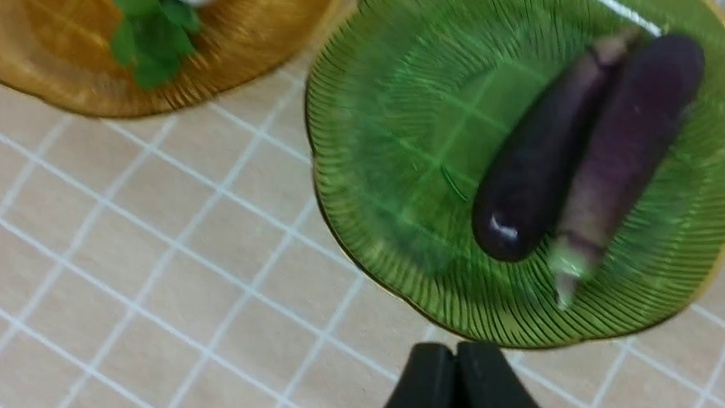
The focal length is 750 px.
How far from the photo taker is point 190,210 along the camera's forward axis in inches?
17.17

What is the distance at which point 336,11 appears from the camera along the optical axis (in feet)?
1.497

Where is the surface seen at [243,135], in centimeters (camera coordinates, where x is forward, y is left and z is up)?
(44.6, 6.9, 4.0)

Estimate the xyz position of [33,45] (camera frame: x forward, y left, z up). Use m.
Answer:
(0.445, 0.186, 0.090)

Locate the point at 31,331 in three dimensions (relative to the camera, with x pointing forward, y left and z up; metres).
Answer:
(0.423, 0.177, -0.069)

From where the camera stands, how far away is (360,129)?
1.440 feet

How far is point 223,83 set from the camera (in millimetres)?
438

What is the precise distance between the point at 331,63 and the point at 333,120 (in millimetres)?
32

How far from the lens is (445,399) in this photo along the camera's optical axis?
0.095 m

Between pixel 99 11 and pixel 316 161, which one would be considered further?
pixel 99 11

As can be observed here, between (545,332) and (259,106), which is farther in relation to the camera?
(259,106)

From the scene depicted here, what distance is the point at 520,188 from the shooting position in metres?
0.395

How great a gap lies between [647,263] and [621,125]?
80mm

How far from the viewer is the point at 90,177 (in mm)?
441

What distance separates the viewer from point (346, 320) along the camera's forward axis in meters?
0.419

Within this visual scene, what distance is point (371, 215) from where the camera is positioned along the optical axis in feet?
1.387

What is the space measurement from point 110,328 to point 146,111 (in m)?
0.120

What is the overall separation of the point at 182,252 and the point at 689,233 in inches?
11.19

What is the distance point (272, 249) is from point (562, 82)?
0.190m

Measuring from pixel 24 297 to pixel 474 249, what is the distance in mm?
248
